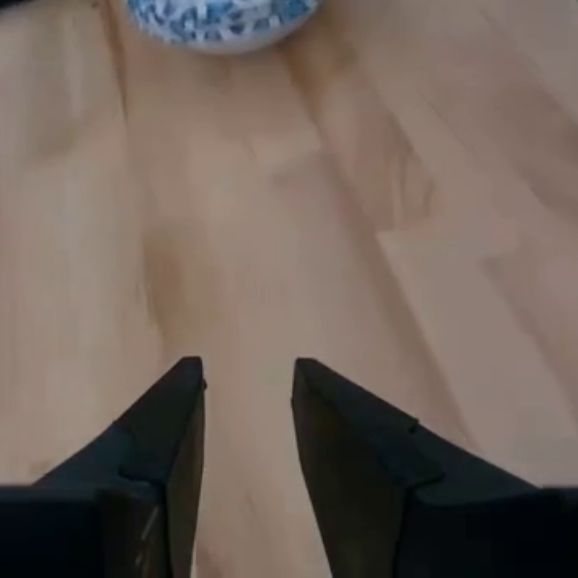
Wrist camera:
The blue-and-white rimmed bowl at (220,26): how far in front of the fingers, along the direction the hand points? about 32.2 cm
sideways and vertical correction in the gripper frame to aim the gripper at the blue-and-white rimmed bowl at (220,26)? left by 0.6 cm, up by 11.0 cm
